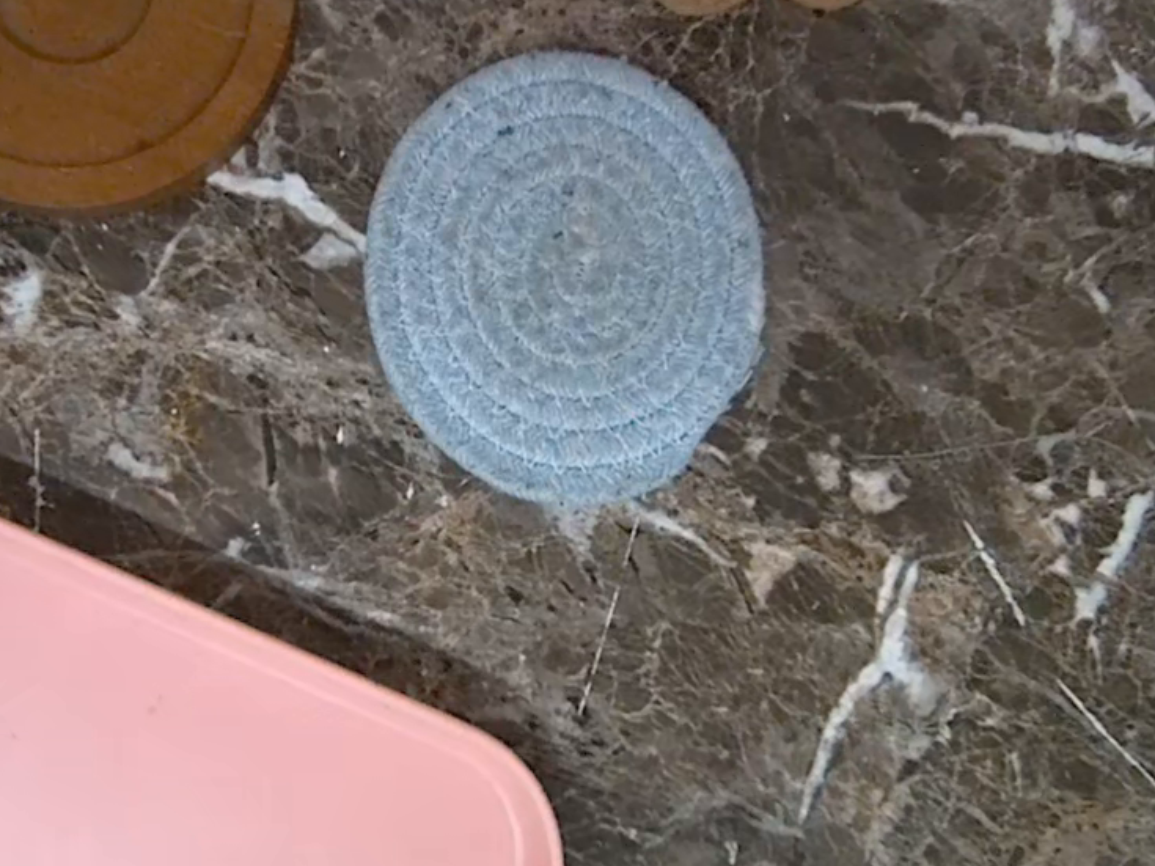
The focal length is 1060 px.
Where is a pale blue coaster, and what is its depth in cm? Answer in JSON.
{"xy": [566, 280], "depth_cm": 26.9}
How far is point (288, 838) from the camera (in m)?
0.255
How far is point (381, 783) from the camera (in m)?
0.257
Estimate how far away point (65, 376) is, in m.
0.258
